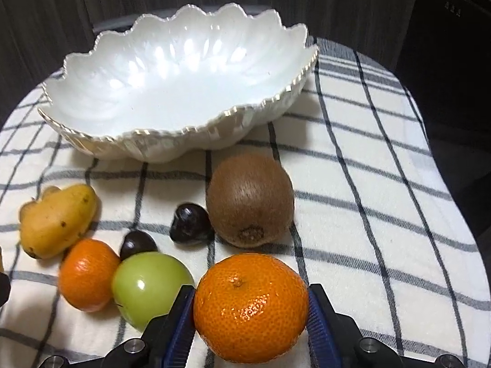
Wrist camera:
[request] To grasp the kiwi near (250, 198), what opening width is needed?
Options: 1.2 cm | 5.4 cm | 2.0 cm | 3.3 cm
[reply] 5.4 cm
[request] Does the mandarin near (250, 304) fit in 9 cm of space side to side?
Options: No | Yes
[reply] Yes
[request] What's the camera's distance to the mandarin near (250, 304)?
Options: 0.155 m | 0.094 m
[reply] 0.094 m
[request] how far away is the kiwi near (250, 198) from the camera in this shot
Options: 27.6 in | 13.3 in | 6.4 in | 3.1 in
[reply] 6.4 in
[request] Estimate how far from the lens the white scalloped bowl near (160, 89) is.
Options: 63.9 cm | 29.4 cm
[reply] 29.4 cm
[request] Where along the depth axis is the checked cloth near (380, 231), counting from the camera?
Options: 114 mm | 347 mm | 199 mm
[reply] 199 mm
